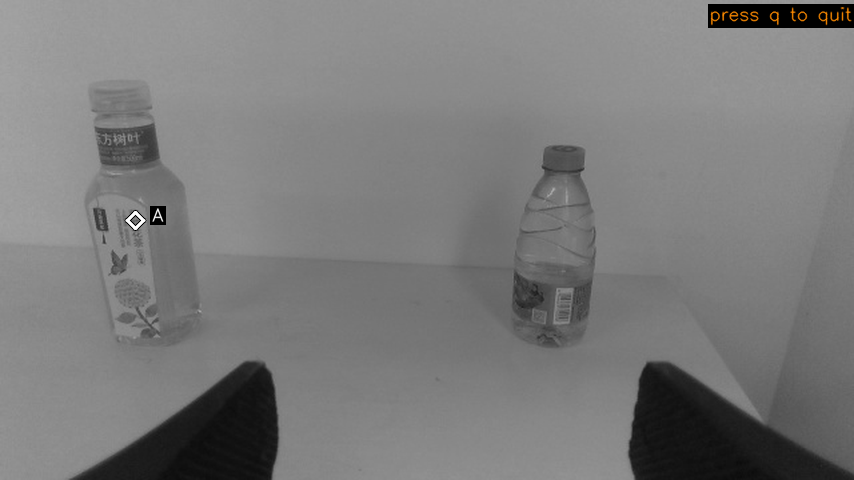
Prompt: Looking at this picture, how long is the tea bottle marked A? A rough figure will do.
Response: approx. 21 centimeters

